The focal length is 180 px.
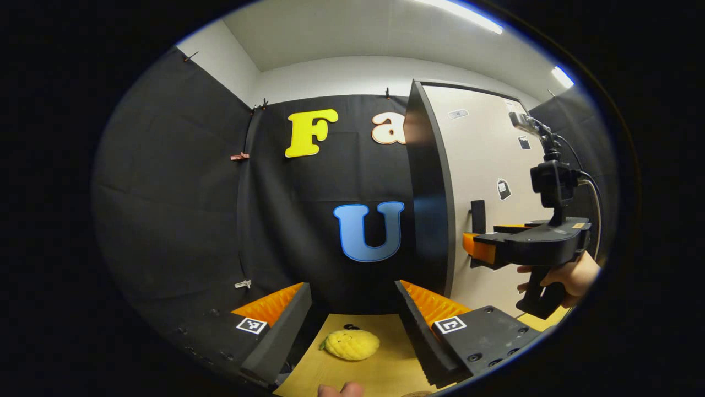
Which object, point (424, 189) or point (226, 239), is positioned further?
point (226, 239)

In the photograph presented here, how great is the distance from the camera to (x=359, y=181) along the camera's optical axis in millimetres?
794

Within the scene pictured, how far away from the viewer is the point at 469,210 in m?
0.292

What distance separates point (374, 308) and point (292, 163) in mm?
918

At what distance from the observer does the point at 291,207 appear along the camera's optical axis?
78.8 centimetres

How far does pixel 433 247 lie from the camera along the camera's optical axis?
40.4 centimetres

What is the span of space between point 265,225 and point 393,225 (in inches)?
24.03

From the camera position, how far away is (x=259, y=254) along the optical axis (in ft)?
2.490

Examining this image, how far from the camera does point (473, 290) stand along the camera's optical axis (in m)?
0.274

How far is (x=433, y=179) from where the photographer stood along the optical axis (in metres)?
0.382

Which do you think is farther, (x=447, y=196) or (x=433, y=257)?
(x=433, y=257)

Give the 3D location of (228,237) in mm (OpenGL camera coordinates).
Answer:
(-585, -198, -664)

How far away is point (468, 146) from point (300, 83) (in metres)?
1.225

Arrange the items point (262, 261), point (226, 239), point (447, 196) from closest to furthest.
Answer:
point (447, 196)
point (226, 239)
point (262, 261)

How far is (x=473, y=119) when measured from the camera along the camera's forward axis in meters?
0.303

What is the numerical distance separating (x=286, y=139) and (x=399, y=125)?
608mm

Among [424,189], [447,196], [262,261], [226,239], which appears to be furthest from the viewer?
[262,261]

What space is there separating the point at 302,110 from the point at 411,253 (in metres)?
1.050

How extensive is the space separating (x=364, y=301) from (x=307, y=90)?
1466 mm

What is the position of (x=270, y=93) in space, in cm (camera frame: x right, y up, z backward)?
(-59.8, 88.2, -95.4)

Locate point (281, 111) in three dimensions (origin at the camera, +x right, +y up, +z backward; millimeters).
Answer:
(-428, 610, -881)

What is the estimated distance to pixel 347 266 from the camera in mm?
743

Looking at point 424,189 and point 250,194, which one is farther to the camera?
point 250,194
